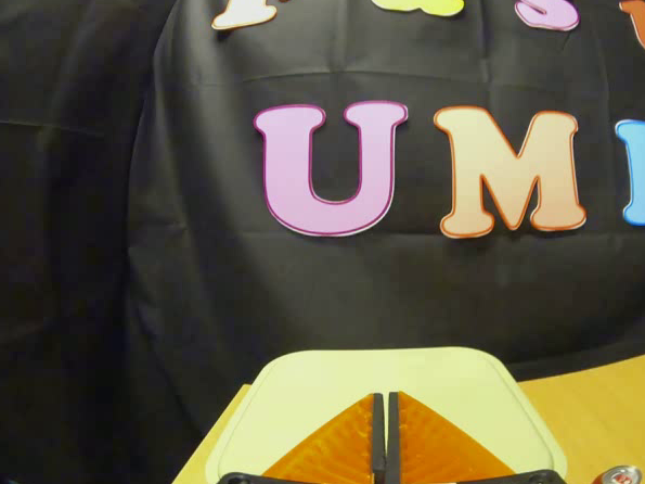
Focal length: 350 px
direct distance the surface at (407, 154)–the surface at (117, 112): 64.3cm.
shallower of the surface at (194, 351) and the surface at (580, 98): The surface at (580, 98).
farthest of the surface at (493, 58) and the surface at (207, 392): The surface at (207, 392).
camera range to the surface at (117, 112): 61.4cm.
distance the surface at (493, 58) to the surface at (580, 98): 22.5cm.
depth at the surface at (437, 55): 59.2cm.
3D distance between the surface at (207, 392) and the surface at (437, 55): 107.1cm.
